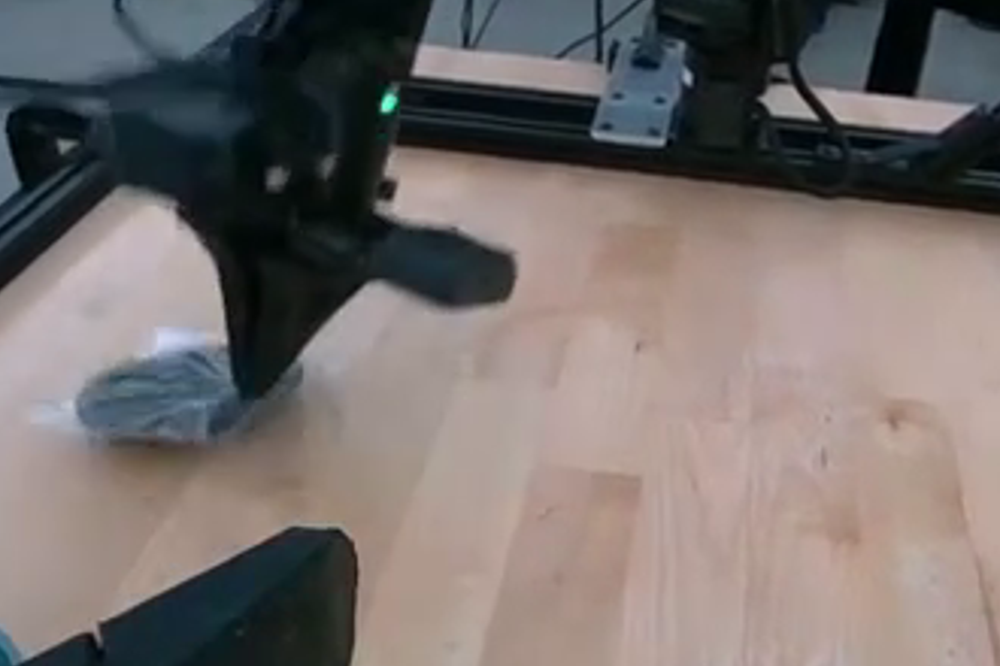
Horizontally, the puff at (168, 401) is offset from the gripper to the left.
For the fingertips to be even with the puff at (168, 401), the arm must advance 0.28 metres.
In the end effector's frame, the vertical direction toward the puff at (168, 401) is down.
